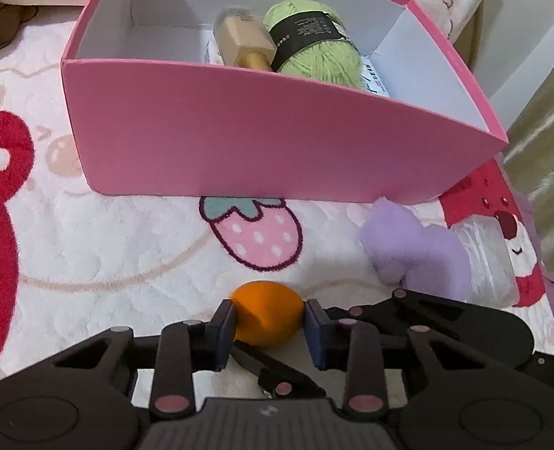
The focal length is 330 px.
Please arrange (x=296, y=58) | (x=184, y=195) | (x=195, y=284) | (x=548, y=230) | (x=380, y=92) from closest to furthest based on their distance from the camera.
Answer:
(x=195, y=284), (x=184, y=195), (x=296, y=58), (x=380, y=92), (x=548, y=230)

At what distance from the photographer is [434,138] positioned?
0.189 meters

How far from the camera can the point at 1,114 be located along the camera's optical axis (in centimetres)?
18.5

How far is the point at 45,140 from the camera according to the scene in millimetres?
195

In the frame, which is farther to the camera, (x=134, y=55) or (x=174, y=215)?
(x=134, y=55)

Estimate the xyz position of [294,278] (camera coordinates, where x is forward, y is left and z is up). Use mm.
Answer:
(216, -11, -35)

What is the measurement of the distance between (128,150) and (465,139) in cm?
20.8

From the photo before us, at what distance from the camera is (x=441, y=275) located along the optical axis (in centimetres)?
22.1

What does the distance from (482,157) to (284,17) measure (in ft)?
0.653

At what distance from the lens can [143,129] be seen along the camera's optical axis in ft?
0.489

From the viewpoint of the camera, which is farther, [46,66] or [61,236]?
[46,66]

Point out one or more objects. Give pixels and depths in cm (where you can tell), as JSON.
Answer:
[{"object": "clear plastic packet", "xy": [485, 262]}, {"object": "orange egg-shaped sponge", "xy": [267, 317], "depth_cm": 15.4}, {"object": "pink box", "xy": [263, 152], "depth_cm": 18.5}, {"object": "beige bottle", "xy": [244, 44], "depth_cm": 22.7}, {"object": "green yarn ball", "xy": [315, 47], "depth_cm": 23.6}]

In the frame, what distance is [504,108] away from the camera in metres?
0.752

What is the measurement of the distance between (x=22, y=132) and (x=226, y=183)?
16.6 cm

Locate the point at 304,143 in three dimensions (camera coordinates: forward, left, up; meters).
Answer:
(0.182, -0.016, 0.046)

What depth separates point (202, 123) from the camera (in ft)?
0.506

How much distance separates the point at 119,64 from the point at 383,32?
0.326 m

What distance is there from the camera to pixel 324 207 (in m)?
0.253
